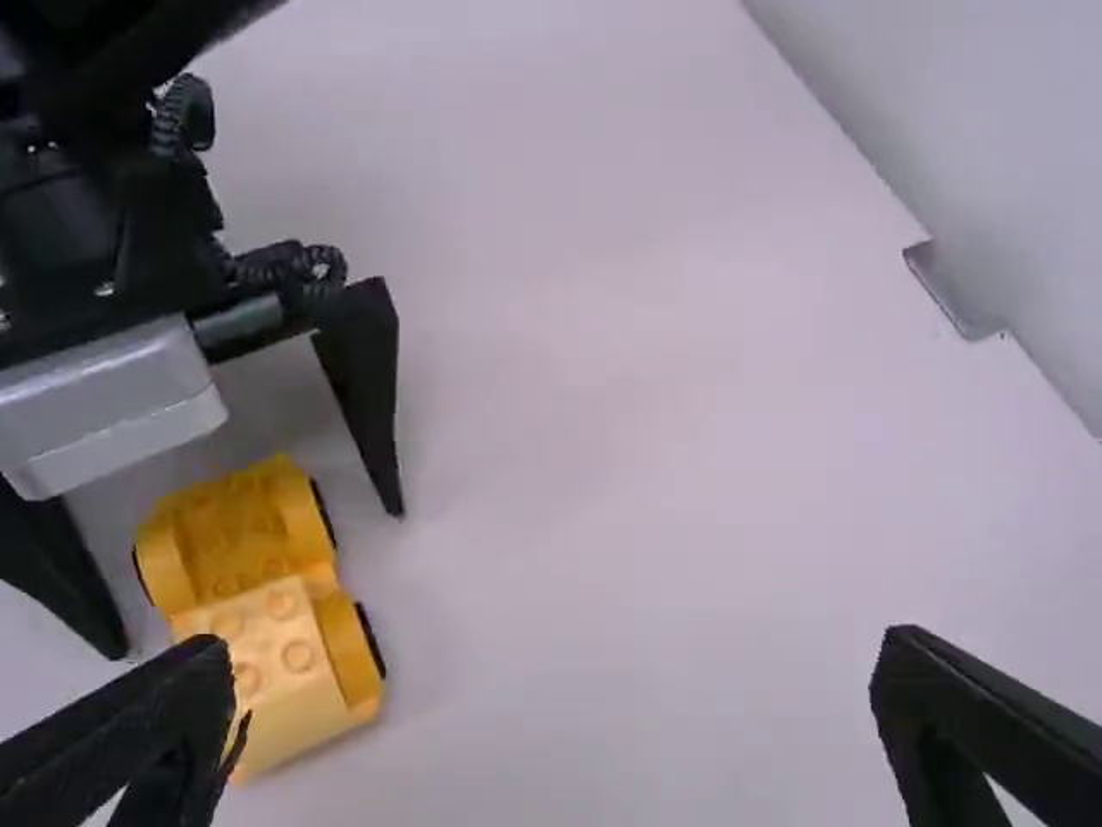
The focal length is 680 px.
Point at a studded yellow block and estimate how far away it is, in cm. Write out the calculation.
Location: (235, 555)
Endpoints: (205, 485), (322, 742)
Span in pixels = √((322 − 205)² + (742 − 485)²) = 282 px
True span ≈ 9.3 cm
Distance from the camera = focal length × true span ÷ span in pixels = 680 × 9.3 ÷ 282 = 22.4 cm
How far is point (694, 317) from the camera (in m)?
0.334
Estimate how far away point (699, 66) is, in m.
0.425
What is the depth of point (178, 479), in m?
0.252
